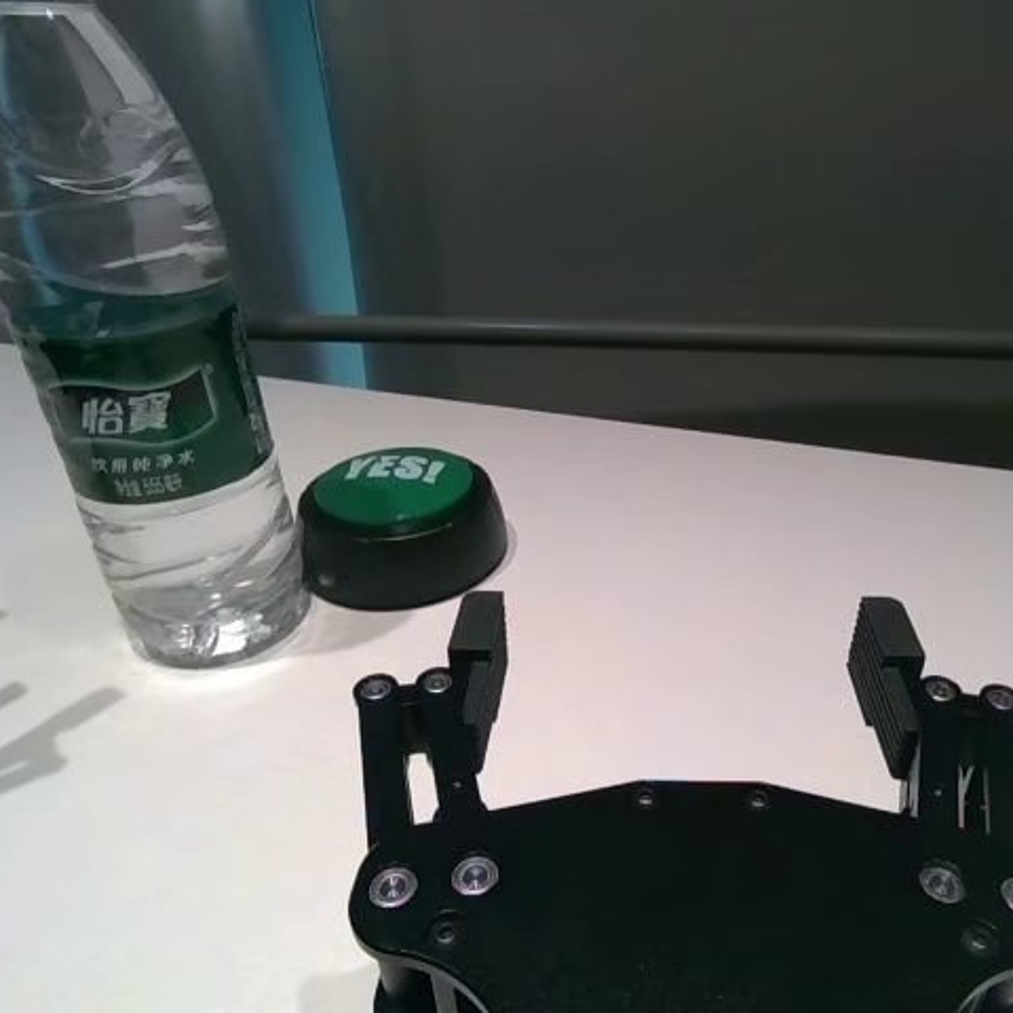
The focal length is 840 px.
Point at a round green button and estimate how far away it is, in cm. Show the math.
Location: (406, 486)
Edges: (315, 487), (471, 487)
Size in pixels = 471 - 315 = 156 px
True size ≈ 6.1 cm
Distance = focal length · true size / size in pixels = 840 · 6.1 / 156 = 32.8 cm
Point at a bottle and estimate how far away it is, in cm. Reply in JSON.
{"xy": [93, 216], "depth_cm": 21.4}
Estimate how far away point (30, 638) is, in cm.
30.4
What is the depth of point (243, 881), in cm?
21.7
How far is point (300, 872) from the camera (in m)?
0.220
